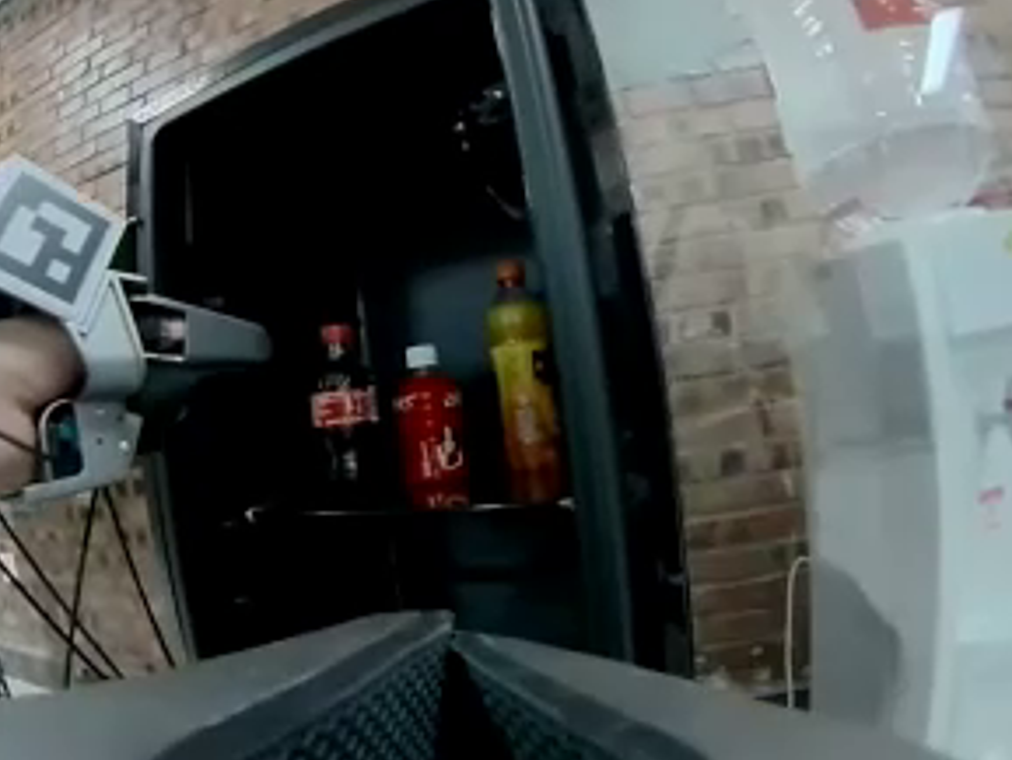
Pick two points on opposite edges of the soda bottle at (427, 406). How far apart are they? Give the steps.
Real span ≈ 16.0 cm
Opposite edges: (421, 344), (437, 504)
Apparent span = √((437 - 421)² + (504 - 344)²) = 161 px
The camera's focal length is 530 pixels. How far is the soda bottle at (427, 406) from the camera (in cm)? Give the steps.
Depth = focal length · real span / apparent span = 530 · 16.0 / 161 = 52.7 cm
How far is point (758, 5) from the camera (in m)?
0.214
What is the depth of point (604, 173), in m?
0.230
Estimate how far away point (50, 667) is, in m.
1.188
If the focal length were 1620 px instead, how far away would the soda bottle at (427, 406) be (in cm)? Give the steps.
Depth = focal length · real span / apparent span = 1620 · 16.0 / 161 = 161.0 cm
